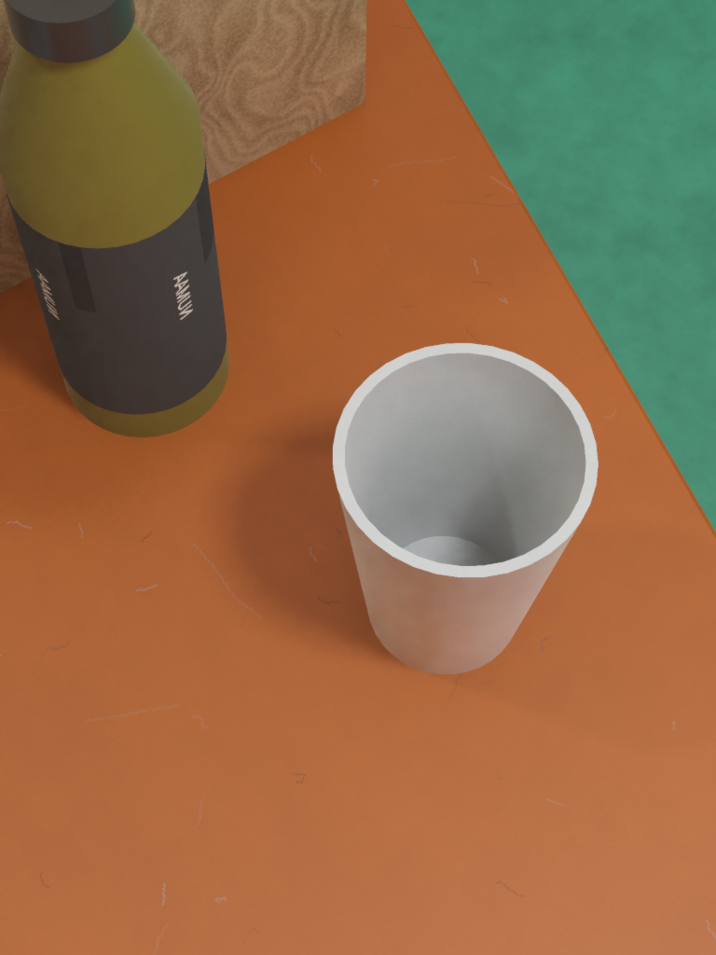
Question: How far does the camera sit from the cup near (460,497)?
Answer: 46.6 cm

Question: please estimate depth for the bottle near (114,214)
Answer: 40.1 cm

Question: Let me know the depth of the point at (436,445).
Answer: 44.4 cm

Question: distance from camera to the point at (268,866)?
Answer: 44.3 cm

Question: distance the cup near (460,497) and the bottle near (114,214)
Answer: 13.4 cm

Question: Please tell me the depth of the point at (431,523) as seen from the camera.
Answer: 47.9 cm

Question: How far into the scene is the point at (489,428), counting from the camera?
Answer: 43.5 cm

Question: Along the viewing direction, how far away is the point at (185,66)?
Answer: 49.5 cm

